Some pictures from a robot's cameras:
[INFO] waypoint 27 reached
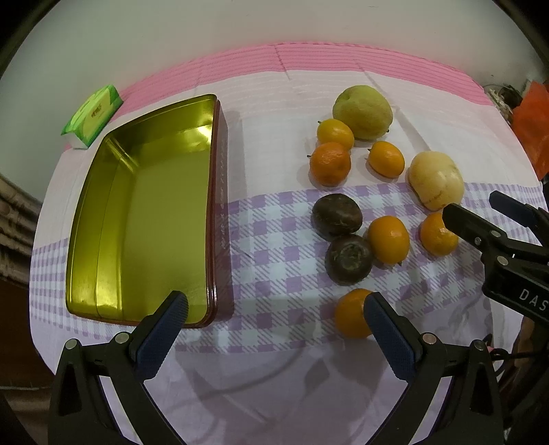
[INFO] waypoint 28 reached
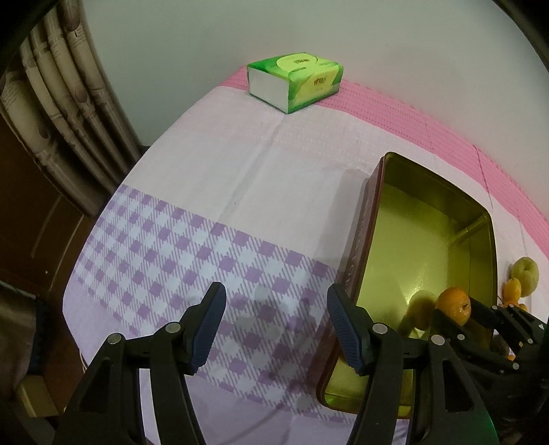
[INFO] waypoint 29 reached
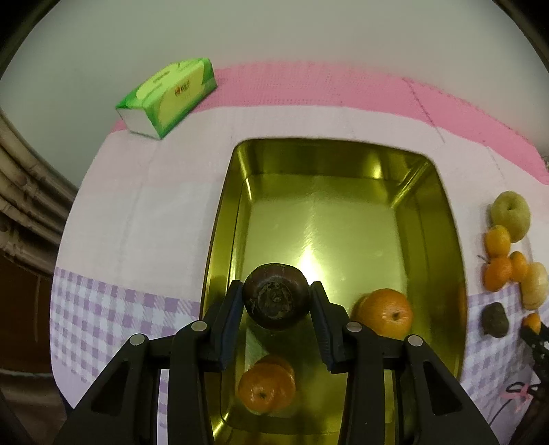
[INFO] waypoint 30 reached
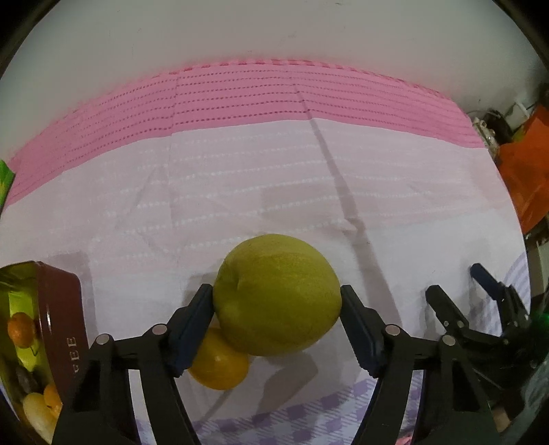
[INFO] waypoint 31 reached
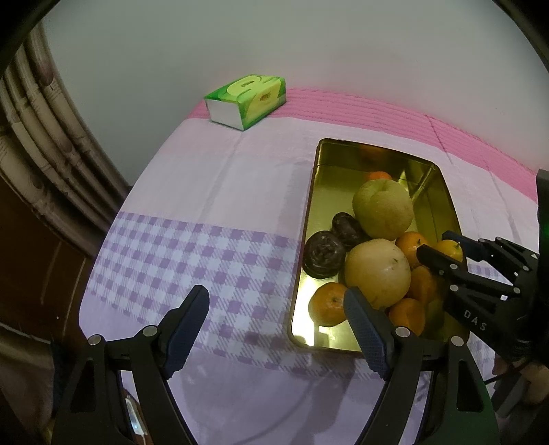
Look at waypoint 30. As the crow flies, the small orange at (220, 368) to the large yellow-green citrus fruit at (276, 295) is 0.052 m.
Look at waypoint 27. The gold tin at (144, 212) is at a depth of 0.202 m.
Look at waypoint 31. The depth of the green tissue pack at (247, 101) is 0.299 m.
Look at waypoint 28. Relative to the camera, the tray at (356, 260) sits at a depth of 0.155 m.
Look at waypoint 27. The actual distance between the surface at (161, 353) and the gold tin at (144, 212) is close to 0.181 m.
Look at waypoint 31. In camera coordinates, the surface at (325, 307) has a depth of 0.166 m.
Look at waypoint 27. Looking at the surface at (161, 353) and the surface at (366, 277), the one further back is the surface at (366, 277).
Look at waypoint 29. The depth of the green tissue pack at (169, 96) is 0.207 m.
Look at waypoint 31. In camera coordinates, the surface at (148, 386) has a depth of 0.043 m.
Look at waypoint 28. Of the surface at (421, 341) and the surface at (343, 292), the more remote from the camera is the surface at (343, 292).
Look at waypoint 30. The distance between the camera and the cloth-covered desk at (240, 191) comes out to 0.160 m.
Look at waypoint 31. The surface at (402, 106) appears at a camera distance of 0.377 m.
